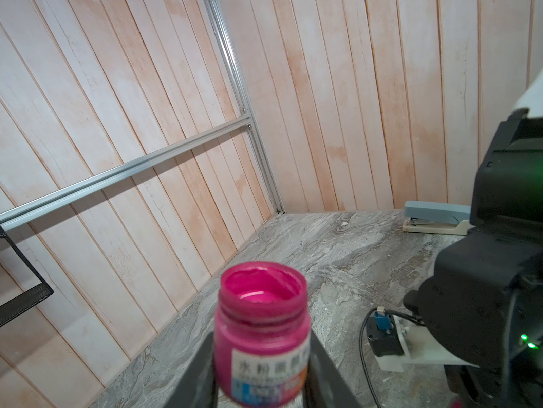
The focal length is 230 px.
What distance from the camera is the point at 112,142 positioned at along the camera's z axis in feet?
1.734

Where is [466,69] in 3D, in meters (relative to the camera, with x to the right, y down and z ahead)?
(0.430, -0.278, 0.533)

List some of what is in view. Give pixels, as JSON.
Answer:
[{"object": "open jar", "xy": [262, 310]}]

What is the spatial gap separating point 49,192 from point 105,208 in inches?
4.01

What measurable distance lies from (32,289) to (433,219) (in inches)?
30.83

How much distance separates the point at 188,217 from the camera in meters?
0.669

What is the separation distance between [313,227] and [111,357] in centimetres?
60.8

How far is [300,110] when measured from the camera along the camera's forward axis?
0.755 meters

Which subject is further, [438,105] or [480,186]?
[438,105]

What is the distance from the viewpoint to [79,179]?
0.478 metres

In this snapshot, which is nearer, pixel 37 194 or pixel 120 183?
pixel 37 194

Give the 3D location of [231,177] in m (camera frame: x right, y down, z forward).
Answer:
(-0.143, -0.087, 0.801)

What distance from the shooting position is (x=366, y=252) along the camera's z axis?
1.818 feet

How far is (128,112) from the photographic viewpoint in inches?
21.90

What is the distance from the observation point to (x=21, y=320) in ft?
1.301

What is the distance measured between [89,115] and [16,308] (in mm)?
377

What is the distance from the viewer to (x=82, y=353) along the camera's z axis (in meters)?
0.460

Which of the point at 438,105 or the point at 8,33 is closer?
the point at 8,33
